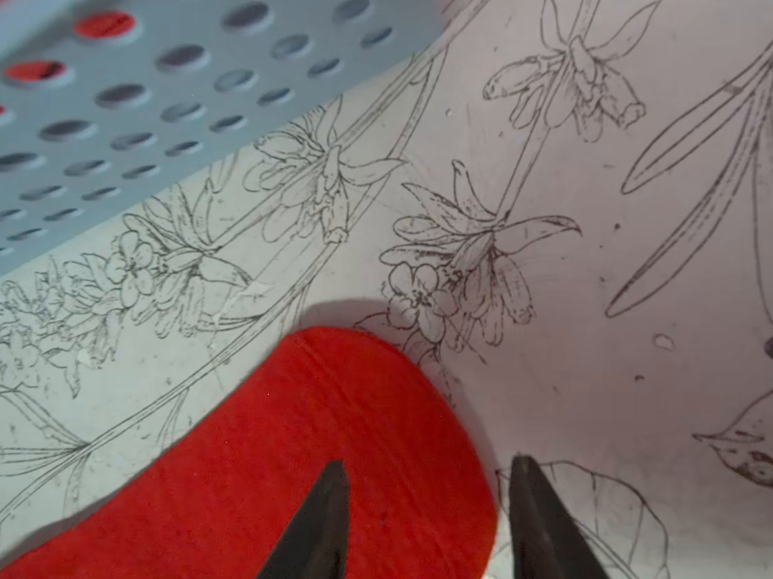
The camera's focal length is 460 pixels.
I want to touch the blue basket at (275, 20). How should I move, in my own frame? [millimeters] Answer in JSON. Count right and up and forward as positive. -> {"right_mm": -30, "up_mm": 82, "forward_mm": 31}
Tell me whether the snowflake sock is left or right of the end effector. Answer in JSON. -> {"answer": "left"}
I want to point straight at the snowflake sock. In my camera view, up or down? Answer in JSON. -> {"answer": "down"}
